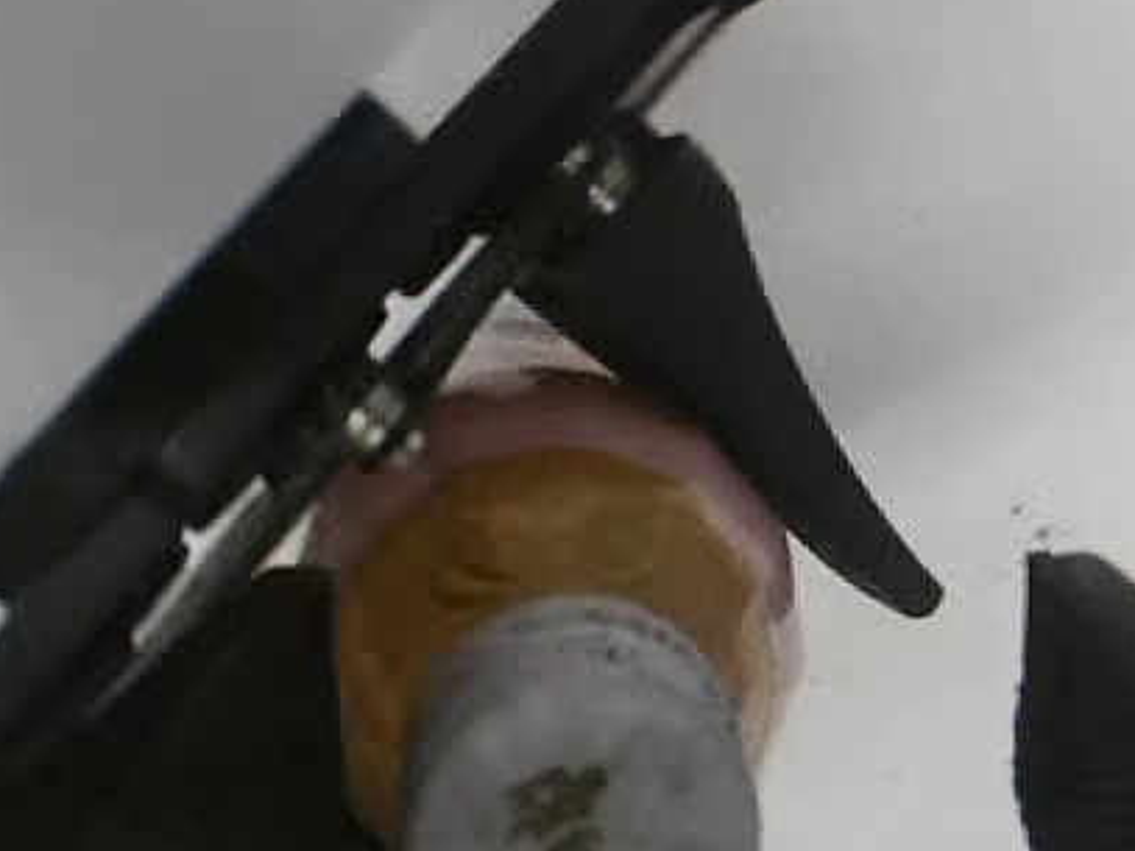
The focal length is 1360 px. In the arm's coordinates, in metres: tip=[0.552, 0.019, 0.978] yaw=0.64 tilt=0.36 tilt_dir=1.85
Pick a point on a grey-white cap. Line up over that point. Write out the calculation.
Grey-white cap: pixel (581, 807)
Going straight down, the gripper lands at: (690, 665)
Gap right in the image ≈ -0.011 m
Gap up in the image ≈ -0.003 m
Image right, in the arm's axes = (cos(yaw), sin(yaw)) = (cos(0.64), sin(0.64)) = (0.802, 0.597)
Image up, in the arm's axes = (-sin(yaw), cos(yaw)) = (-0.597, 0.802)
Move = gap right × image right + gap up × image up = -0.011 × (0.802, 0.597) + (-0.003) × (-0.597, 0.802) = (-0.007, -0.009) m
New position = tip + move = (0.552, 0.019) + (-0.007, -0.009) = (0.545, 0.010) m
Length of the move = √((-0.007)² + (-0.009)²) = 0.011 m
Lined up before the move (within 0.02 m)? 0.011 < 0.02, so yes
